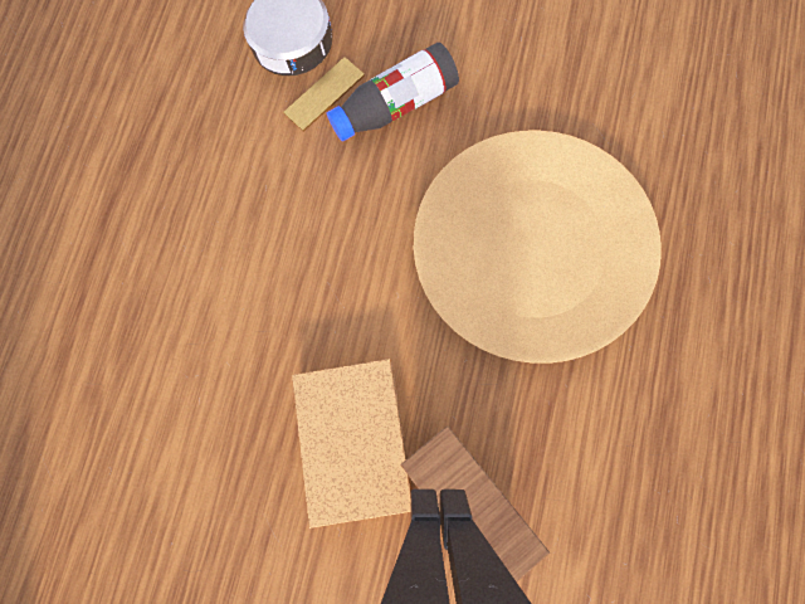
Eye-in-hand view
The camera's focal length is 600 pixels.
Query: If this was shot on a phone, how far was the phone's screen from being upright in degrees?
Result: 76
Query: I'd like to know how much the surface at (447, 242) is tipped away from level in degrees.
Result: 20
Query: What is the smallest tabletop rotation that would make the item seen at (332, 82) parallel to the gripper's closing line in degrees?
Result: 45
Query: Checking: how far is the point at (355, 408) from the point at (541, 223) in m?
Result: 0.242
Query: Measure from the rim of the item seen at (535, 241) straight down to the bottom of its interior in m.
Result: 0.016
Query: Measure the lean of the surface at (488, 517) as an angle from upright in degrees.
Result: 90
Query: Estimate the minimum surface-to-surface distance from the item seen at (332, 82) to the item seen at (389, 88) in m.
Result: 0.021
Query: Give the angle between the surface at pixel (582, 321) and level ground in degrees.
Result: 21
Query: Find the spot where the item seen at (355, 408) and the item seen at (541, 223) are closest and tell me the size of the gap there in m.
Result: 0.058
